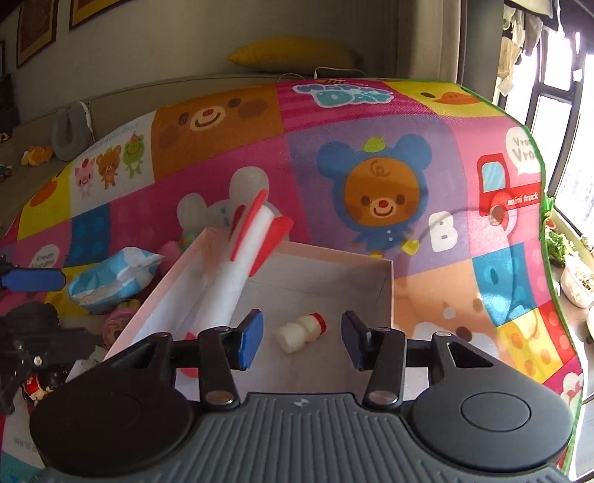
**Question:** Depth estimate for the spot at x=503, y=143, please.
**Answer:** Around 25.9 cm.

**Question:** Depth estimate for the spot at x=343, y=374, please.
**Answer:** Around 22.5 cm.

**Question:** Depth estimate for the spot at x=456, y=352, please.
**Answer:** Around 7.7 cm.

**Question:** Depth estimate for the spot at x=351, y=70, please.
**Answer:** Around 58.6 cm.

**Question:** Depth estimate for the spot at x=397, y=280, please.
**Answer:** Around 31.0 cm.

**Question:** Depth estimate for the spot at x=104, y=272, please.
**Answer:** Around 19.3 cm.

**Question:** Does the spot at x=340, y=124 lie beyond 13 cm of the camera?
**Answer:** Yes.

